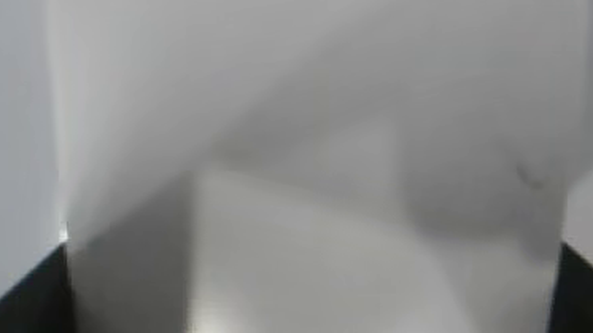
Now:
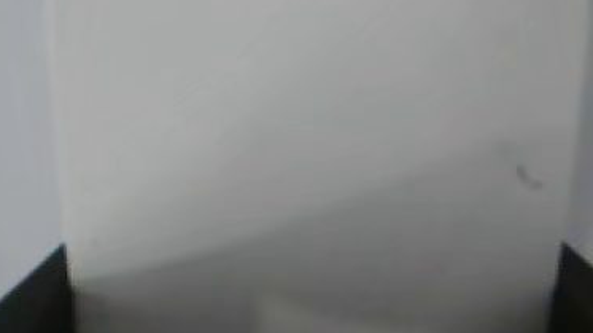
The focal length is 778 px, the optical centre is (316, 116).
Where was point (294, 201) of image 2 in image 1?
out of view
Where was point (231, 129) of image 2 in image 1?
out of view
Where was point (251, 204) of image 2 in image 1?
out of view
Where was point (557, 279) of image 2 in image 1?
on the gripper
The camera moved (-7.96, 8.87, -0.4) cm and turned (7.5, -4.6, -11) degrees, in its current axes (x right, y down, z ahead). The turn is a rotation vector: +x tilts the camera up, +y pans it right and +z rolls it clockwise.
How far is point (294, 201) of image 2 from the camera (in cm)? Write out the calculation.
In image 1: out of view, so can't triangulate
Estimated depth ≈ 9.3 cm
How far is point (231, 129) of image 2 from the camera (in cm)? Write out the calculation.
In image 1: out of view, so can't triangulate
Estimated depth ≈ 9.0 cm
